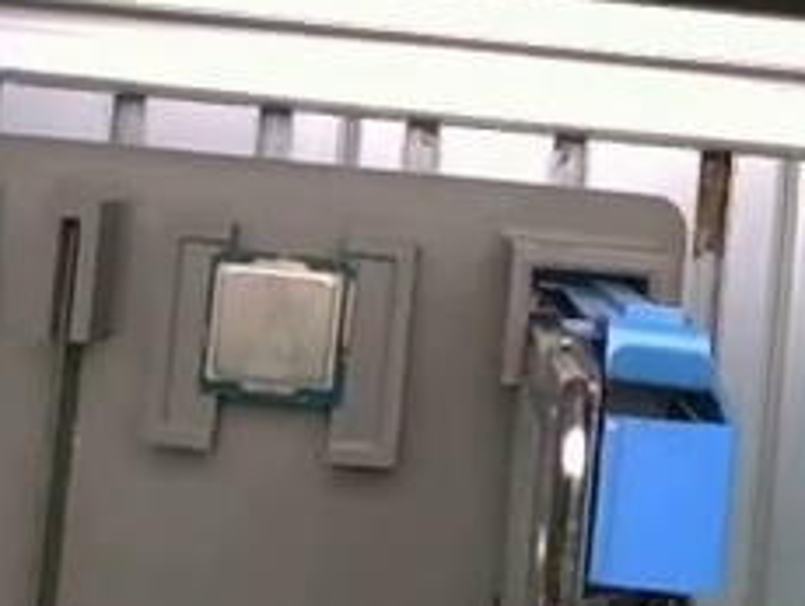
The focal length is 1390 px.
Could a parallel gripper set to 6 centimeters close around the processor chip at pixel (274, 306)? Yes or no? Yes.
